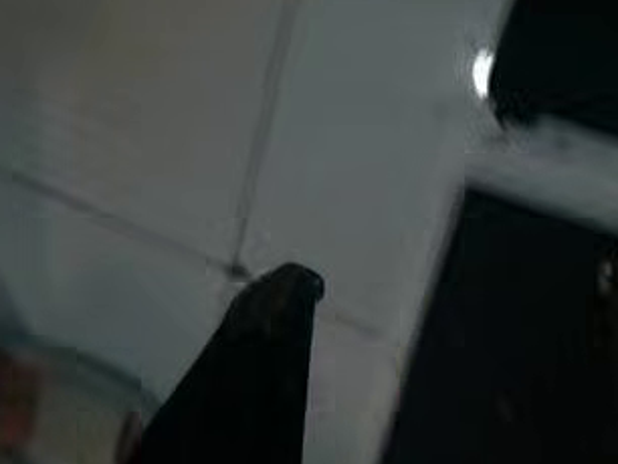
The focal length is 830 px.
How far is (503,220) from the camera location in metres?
0.694

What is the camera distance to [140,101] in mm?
836

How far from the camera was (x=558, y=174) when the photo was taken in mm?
660

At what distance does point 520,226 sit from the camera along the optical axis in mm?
689

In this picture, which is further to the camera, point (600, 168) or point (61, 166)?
point (61, 166)

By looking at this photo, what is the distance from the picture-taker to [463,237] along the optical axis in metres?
0.716

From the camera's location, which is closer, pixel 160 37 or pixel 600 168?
pixel 600 168

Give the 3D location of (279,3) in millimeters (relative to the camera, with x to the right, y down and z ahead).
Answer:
(-26, -206, 735)

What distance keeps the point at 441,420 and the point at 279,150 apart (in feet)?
0.984

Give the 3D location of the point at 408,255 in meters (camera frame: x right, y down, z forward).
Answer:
(0.092, 0.021, 0.747)

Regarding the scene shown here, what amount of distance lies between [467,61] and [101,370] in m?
0.552

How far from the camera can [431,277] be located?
74.4 centimetres

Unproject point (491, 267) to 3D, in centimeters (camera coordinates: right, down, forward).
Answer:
(16.1, 3.1, 71.3)

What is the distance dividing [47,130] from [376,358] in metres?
0.419

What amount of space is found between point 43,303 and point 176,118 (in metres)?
0.292

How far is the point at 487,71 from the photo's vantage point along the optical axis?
0.660m

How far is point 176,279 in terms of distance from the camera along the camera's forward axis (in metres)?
0.878

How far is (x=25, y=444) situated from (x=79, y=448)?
0.225 ft

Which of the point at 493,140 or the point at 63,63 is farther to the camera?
the point at 63,63

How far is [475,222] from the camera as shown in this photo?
70.7 cm

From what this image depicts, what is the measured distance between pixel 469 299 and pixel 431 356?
2.86 inches
